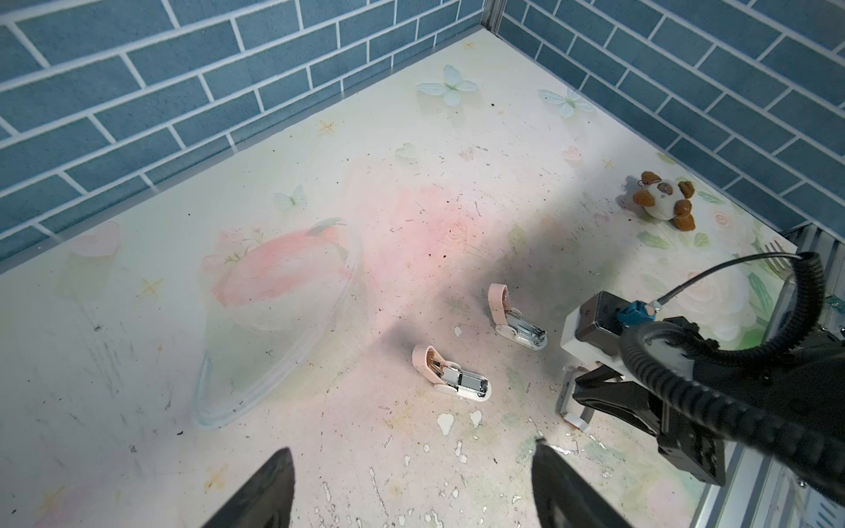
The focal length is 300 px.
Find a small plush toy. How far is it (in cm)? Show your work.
Location: (664, 196)
Edge pixels: (661, 219), (675, 182)
Apparent size = sqrt((675 - 661)^2 + (219 - 182)^2) = 40 px
Actual size ≈ 5.9 cm
Distance = focal length * actual size / apparent size = 300 * 5.9 / 40 = 44.2 cm
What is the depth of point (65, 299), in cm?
33.5
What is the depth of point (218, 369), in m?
0.323
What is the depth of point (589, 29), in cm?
58.9
